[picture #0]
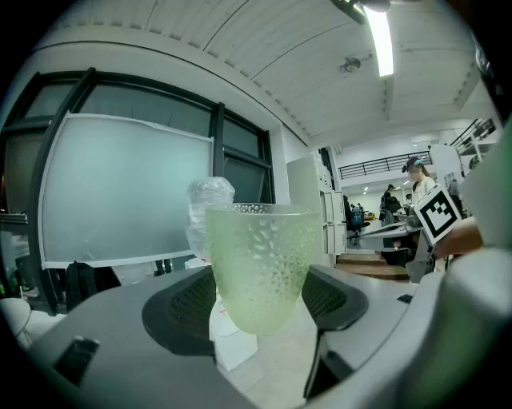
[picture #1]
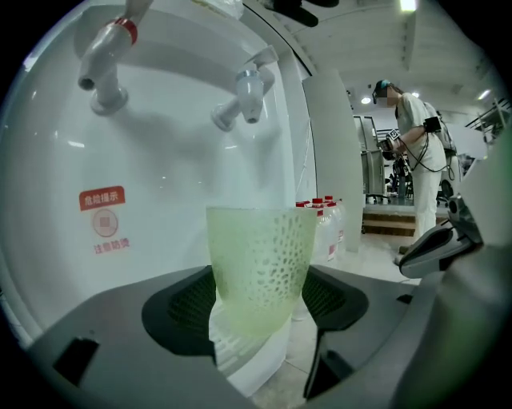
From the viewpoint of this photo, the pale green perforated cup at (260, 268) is 6 cm away.
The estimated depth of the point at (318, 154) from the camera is 104 cm.
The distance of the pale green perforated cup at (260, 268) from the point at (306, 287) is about 5 cm.
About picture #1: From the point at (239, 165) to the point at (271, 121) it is 8 cm.
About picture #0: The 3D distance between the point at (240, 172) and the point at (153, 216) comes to 118 cm.
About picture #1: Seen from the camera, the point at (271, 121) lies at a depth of 14 cm.
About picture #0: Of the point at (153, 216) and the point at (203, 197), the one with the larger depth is the point at (153, 216).
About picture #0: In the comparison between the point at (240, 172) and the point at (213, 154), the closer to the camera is the point at (213, 154).
